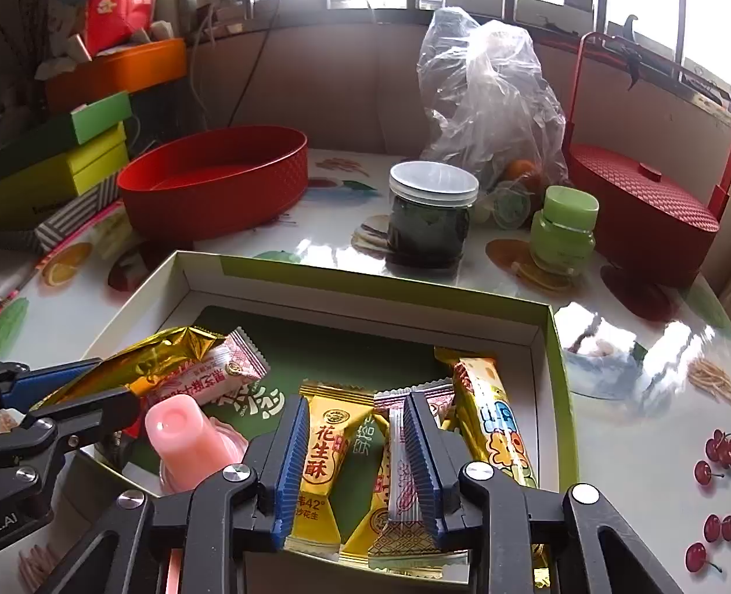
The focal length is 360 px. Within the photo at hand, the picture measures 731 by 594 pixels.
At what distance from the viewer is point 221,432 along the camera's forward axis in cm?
14.7

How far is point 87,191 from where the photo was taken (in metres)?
0.354

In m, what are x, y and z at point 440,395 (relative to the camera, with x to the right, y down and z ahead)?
(0.036, 0.046, 0.162)

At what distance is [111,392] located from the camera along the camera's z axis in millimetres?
116

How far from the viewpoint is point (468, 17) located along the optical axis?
280 mm

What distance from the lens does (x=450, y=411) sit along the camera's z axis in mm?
158

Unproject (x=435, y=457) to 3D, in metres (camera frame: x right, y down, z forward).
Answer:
(0.018, 0.041, 0.083)

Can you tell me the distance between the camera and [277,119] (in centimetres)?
54.8

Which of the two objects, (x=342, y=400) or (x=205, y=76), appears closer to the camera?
(x=342, y=400)

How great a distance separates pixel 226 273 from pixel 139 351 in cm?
9.6

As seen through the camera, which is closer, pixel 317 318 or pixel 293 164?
pixel 317 318

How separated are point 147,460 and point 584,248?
0.335 m

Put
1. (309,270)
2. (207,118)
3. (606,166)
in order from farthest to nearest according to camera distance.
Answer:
(207,118) > (606,166) > (309,270)

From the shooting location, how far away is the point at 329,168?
436mm

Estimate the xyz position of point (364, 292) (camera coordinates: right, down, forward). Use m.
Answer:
(0.000, -0.003, 0.210)

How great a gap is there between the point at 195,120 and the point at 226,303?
0.517 meters

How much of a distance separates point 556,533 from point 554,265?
25.1cm

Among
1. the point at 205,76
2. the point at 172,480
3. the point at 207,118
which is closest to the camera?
the point at 172,480

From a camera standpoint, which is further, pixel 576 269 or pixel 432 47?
pixel 432 47

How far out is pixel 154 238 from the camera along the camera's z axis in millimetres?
299

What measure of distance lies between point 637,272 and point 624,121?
0.274 m

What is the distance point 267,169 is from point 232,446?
0.782 ft

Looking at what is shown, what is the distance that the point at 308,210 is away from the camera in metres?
0.344
